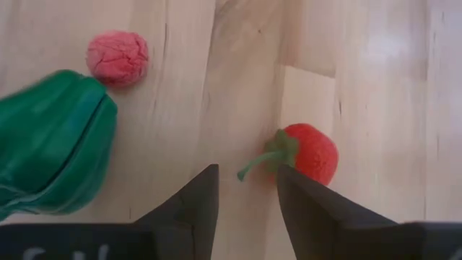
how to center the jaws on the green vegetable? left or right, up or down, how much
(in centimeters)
7.0 centimetres left and 2.3 centimetres up.

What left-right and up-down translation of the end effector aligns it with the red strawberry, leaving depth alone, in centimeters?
3.2 centimetres right and 0.2 centimetres up, then it's aligned.

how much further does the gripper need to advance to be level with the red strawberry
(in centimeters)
1.5 centimetres ahead.

